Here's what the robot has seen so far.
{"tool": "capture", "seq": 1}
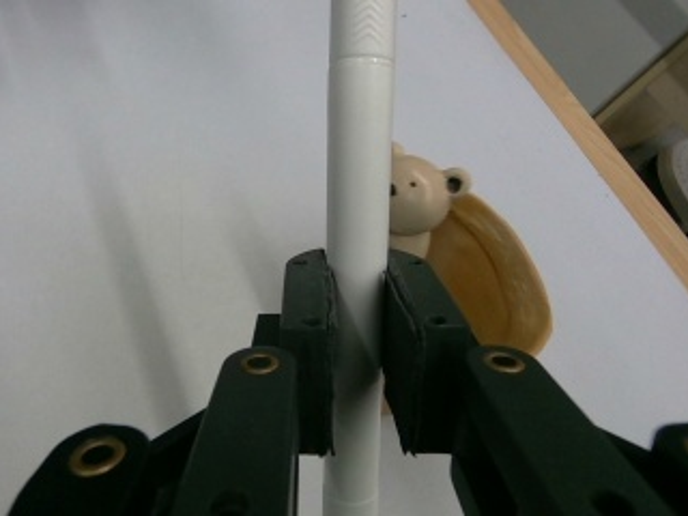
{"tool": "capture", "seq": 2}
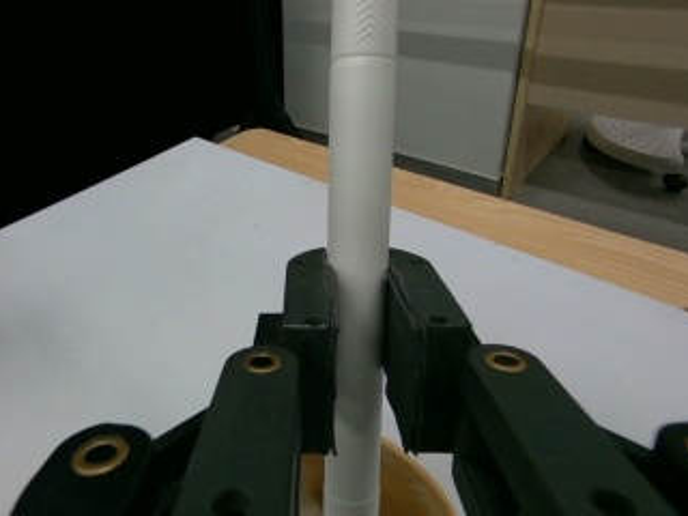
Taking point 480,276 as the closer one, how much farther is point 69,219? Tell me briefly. Around 0.096 m, I think.
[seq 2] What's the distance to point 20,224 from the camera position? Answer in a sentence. It's 0.454 m away.
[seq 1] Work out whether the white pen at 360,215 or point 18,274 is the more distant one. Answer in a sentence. Point 18,274 is the farther one.
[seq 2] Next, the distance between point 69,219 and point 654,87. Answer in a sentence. That's roughly 1.340 m.
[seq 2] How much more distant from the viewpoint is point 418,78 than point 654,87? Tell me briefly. Around 0.326 m, I think.
